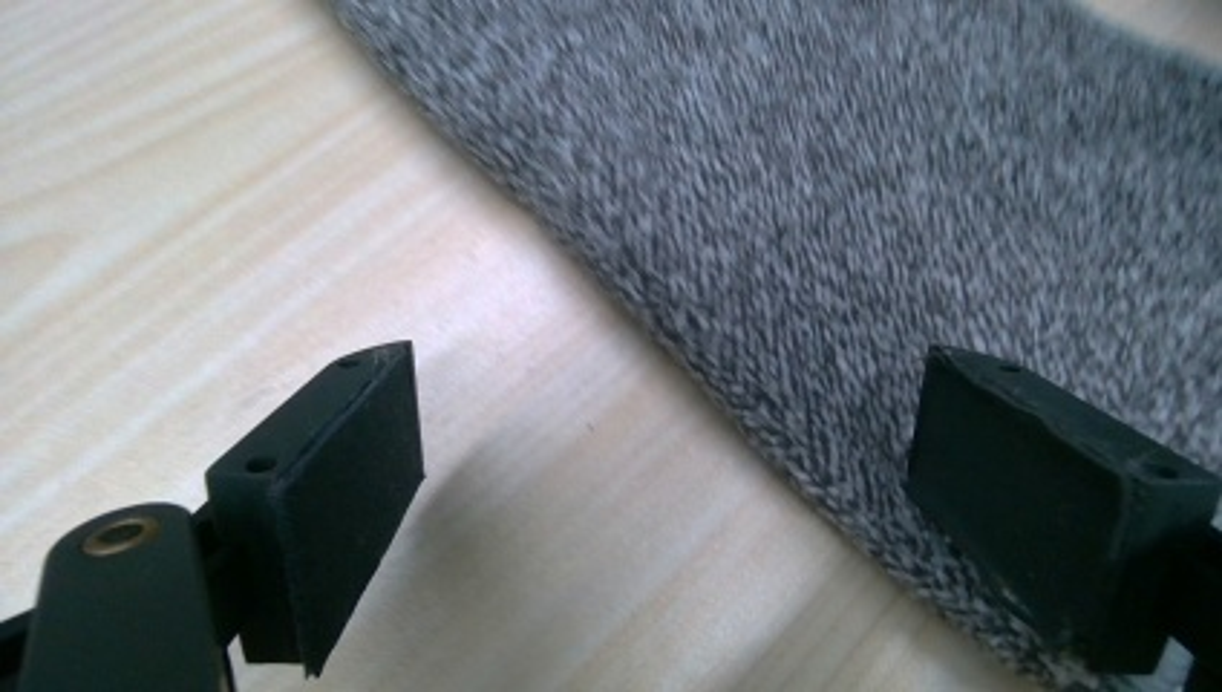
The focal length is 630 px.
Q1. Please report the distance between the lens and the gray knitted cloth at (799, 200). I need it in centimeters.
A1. The gray knitted cloth at (799, 200) is at a depth of 13.1 cm.

